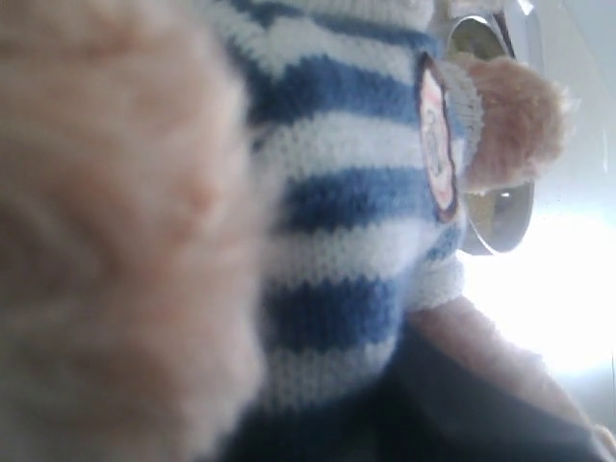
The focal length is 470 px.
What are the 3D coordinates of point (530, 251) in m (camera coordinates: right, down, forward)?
(0.236, 0.044, 0.501)

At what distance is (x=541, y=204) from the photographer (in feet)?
1.798

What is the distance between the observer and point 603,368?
2.267 feet

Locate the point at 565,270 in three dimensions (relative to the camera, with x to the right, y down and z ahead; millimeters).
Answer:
(321, 76, 592)

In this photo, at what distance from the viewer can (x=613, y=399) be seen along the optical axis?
2.372ft

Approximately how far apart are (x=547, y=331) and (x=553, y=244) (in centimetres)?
10.8

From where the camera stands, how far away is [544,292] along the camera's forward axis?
0.520 m

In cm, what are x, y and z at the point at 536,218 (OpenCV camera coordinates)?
(25.6, 0.9, 53.1)

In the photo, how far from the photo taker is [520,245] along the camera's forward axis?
299 millimetres

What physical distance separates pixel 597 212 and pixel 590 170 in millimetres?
67

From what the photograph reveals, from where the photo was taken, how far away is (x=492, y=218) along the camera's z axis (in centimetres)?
30.9

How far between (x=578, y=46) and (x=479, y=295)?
0.597 meters

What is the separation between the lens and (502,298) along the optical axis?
0.431 m

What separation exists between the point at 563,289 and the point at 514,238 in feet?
1.111

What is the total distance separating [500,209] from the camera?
319 mm

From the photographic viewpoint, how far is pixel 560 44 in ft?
2.278

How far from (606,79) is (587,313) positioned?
54.3 cm

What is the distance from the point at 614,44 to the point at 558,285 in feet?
1.952
